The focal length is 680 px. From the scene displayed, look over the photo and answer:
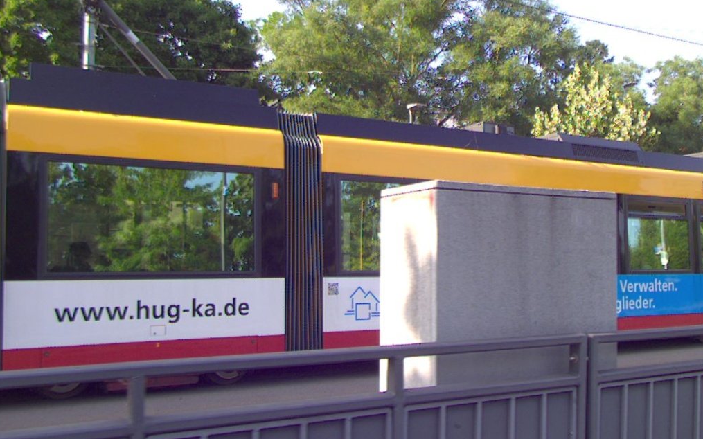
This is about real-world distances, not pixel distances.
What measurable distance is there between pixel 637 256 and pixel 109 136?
8.31m

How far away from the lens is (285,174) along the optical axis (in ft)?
27.6

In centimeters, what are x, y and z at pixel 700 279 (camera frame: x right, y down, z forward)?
(612, 100, 1152)

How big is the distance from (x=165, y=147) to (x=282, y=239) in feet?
5.59

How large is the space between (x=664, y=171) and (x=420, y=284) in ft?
34.7

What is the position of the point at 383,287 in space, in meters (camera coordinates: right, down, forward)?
(0.11, 0.22, 2.32)

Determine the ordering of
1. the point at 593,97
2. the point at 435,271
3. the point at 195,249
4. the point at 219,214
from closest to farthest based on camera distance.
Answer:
1. the point at 435,271
2. the point at 195,249
3. the point at 219,214
4. the point at 593,97

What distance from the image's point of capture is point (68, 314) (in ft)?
23.8

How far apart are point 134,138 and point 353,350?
3510 millimetres

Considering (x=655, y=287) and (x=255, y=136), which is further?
(x=655, y=287)

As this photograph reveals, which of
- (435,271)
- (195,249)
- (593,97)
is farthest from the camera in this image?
(593,97)

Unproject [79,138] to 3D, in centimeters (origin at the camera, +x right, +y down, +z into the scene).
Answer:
(-285, -81, 744)

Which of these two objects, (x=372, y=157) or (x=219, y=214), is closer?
(x=372, y=157)

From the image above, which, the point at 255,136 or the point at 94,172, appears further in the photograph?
the point at 94,172

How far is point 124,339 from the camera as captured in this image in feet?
24.4

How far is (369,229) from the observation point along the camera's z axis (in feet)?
7.91

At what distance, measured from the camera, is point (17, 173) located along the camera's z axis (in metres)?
7.15

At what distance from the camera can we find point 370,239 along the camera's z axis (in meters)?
2.37

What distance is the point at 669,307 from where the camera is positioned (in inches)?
440

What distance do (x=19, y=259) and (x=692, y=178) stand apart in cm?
1042

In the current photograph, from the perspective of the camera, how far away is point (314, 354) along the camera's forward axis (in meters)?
8.59

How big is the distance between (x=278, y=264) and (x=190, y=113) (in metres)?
1.97

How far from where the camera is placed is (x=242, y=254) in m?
8.63
